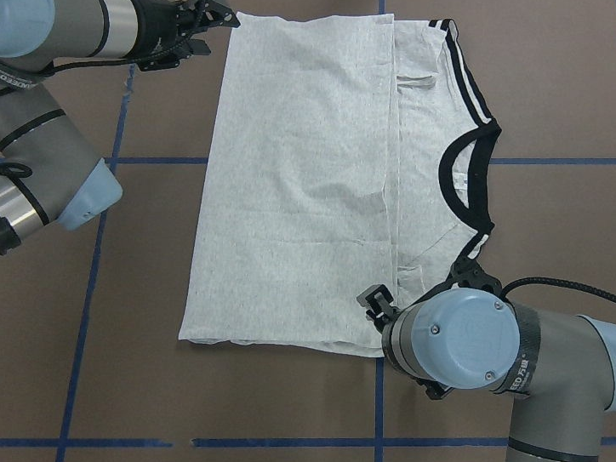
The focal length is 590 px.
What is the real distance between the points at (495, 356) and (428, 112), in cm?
55.6
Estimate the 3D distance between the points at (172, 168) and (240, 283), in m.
0.217
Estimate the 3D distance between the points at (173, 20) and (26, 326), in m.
0.459
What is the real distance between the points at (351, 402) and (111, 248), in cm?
40.6
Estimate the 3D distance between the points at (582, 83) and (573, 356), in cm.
59.6
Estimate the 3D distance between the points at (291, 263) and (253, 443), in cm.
24.1
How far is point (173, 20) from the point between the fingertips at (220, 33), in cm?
13.9
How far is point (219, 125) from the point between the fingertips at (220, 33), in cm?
15.3
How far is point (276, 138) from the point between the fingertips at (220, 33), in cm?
16.7
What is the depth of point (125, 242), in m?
0.849
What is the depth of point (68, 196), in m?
0.616
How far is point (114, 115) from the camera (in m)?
0.926
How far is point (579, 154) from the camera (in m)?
0.904
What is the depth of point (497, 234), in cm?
85.8
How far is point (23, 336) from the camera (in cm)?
79.7
